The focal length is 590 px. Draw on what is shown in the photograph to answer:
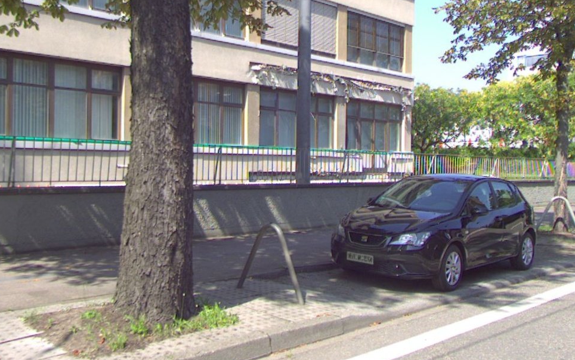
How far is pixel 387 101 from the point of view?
31534 mm

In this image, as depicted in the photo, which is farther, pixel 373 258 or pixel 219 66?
pixel 219 66

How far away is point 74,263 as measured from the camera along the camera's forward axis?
26.2ft

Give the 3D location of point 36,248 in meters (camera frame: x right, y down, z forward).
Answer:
(-3.73, 0.98, 8.51)

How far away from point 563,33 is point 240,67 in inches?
501

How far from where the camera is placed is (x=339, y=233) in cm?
813

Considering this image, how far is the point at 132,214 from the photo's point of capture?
5.15 metres

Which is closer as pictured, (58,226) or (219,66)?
(58,226)

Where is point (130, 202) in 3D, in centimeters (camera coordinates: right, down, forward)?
(-140, 20, 519)

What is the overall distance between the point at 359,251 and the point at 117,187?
537 inches

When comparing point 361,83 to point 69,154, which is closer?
point 69,154

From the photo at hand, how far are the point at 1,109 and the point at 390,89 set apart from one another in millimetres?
20007

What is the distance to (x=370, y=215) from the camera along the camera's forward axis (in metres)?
8.06

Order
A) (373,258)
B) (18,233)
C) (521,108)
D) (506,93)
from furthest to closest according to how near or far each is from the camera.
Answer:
(521,108)
(506,93)
(18,233)
(373,258)

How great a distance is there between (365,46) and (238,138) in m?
9.49

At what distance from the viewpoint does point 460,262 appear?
26.1 ft

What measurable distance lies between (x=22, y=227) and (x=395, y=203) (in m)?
5.39

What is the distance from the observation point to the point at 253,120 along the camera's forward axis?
24254 millimetres

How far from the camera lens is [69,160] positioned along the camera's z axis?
29.3 feet

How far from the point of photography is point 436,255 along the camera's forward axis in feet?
25.2

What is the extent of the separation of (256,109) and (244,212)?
13.2 meters

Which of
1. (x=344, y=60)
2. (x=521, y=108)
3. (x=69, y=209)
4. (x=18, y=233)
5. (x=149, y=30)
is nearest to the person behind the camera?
(x=149, y=30)

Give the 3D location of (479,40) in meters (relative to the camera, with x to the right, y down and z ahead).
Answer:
(4.20, -2.96, 13.54)
